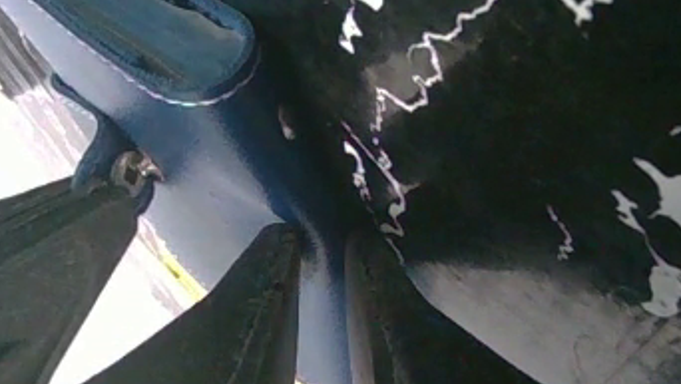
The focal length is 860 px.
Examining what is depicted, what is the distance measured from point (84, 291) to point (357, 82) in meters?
0.095

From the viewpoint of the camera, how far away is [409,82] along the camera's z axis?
95 millimetres

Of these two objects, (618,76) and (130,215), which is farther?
(130,215)

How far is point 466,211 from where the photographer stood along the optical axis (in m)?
0.108

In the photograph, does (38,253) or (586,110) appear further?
(38,253)

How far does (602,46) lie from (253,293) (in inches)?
2.27

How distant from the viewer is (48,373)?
0.180m

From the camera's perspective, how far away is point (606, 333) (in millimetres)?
102

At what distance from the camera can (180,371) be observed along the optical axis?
0.084 m

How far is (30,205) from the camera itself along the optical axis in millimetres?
170

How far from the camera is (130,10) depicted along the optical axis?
130 mm

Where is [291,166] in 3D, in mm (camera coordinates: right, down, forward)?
(-7, -4, 132)

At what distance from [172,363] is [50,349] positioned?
0.101m

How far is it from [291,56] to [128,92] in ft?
0.103

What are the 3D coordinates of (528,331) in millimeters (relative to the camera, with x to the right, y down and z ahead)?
(26, 19, 120)

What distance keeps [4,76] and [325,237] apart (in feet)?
0.791

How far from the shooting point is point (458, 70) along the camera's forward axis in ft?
0.278

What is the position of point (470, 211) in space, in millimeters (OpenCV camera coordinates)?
(16, 2, 107)

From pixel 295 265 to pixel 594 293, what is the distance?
49mm

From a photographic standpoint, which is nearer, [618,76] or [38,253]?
[618,76]

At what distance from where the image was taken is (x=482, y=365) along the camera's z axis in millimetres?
86
